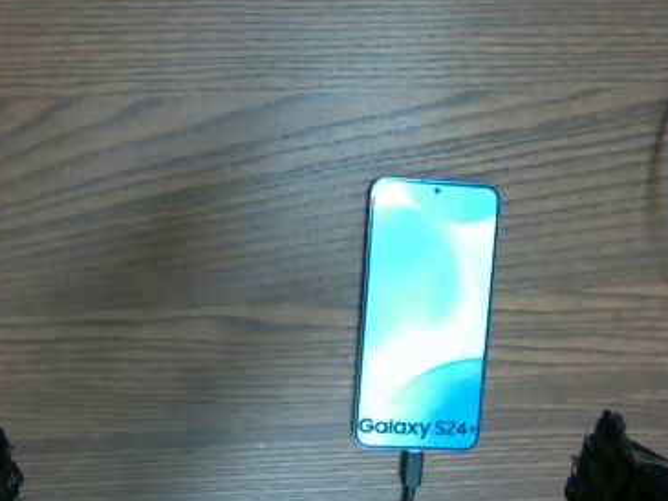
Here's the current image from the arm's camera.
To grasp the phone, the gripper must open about 74 mm.
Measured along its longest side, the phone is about 157 mm.
